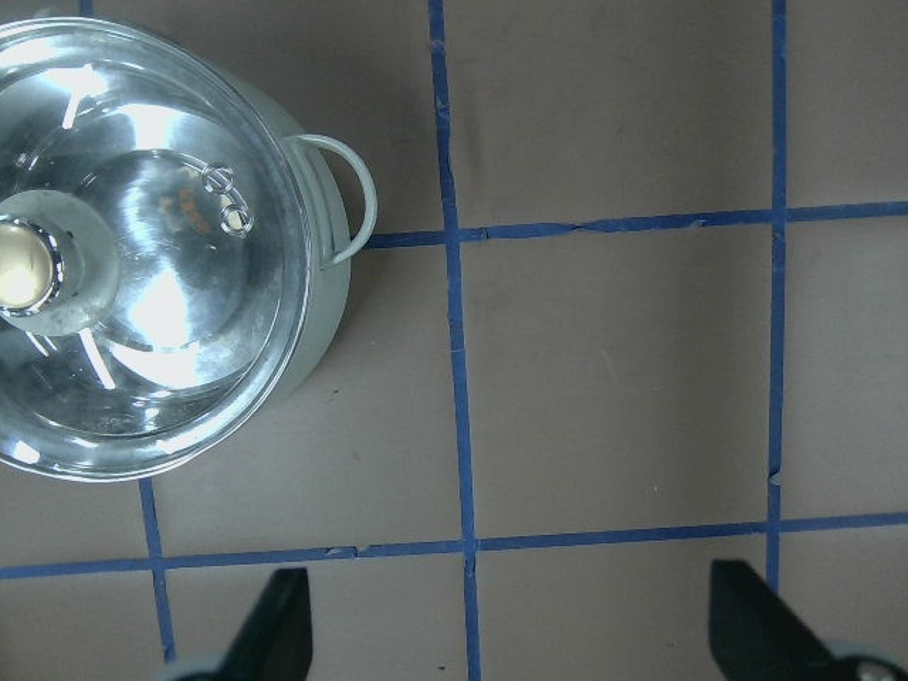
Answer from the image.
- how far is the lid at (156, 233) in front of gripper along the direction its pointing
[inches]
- 10.8 in.
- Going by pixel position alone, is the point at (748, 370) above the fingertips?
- Yes.
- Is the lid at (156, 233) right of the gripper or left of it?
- Left.
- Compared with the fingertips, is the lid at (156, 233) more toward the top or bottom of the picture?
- Top.
